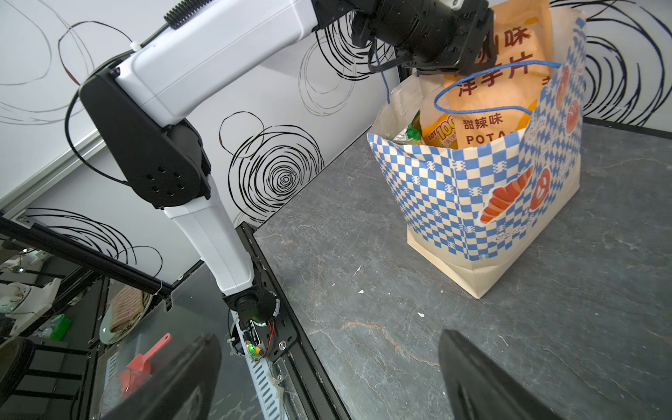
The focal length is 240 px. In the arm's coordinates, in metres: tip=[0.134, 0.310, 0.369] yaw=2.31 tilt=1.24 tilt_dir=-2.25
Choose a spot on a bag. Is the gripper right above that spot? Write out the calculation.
Bag: pixel (479, 198)
Where the gripper would land: (426, 409)
Gap right in the picture ≈ 0.124 m
Gap up in the picture ≈ 0.155 m
Picture right, in the arm's axes = (cos(yaw), sin(yaw)) = (cos(2.31), sin(2.31)) = (-0.674, 0.739)
Picture up, in the arm's axes = (-sin(yaw), cos(yaw)) = (-0.739, -0.674)
Move = gap right × picture right + gap up × picture up = 0.124 × (-0.674, 0.739) + 0.155 × (-0.739, -0.674) = (-0.198, -0.013) m
New position = tip + move = (0.134, 0.310) + (-0.198, -0.013) = (-0.064, 0.297) m
Distance to move = √((-0.198)² + (-0.013)²) = 0.198 m
Lined up (within 0.02 m)? 0.198 ≥ 0.02, so no
